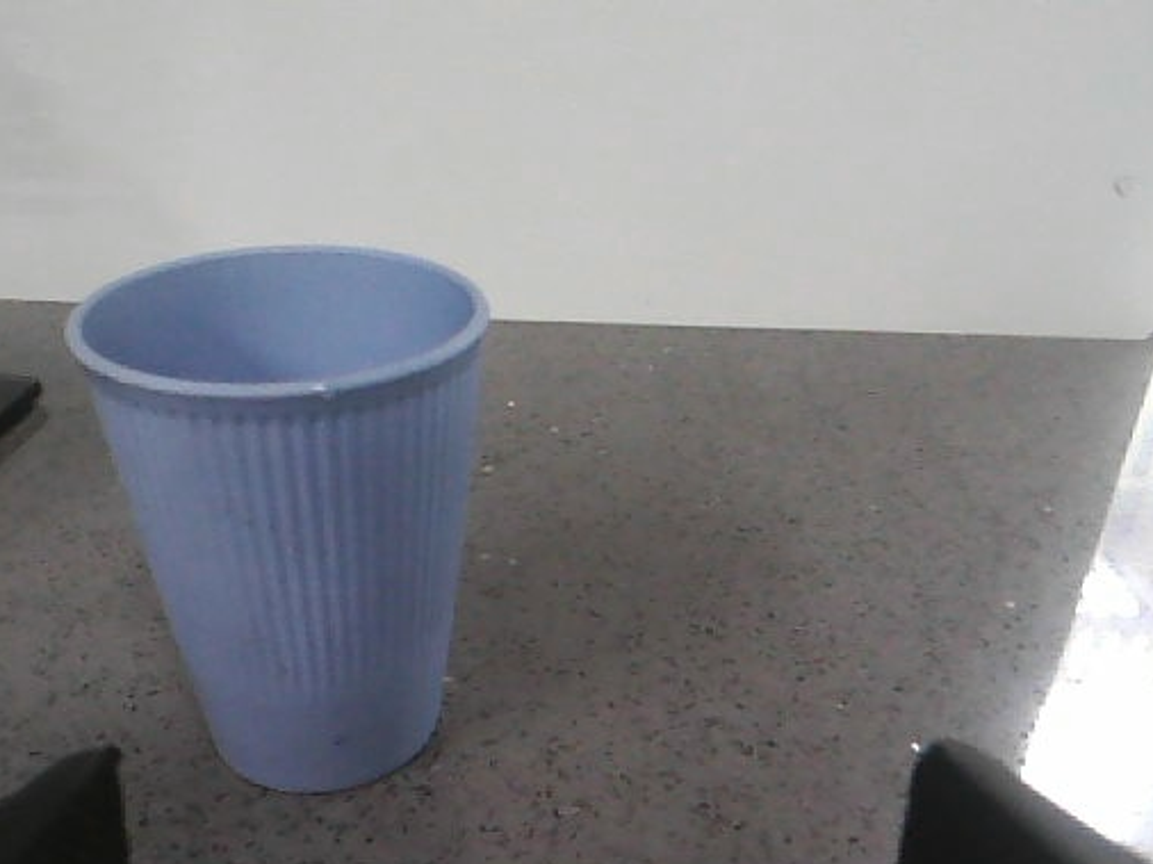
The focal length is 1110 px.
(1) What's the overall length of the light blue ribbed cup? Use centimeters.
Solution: 12.3
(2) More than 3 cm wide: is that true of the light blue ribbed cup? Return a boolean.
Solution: True
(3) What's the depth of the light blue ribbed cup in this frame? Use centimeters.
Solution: 19.6
